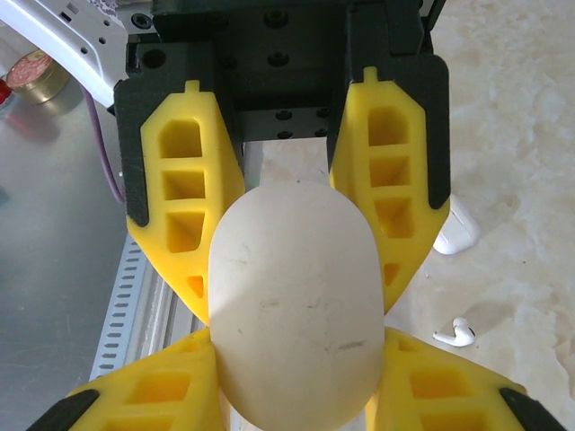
Compute the depth of pixel 301,44 in camera coordinates. Give it in metres. Return JSON. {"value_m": 0.104}
Compute the norm of the vector from pixel 249,303 to pixel 301,44. Give it in metres. Return JSON. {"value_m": 0.076}
Camera distance of pixel 28,235 (metres)? Return JSON. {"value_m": 0.498}
What depth would a depth sensor at the camera report for pixel 116,256 (metres)? Return JSON. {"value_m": 0.441}
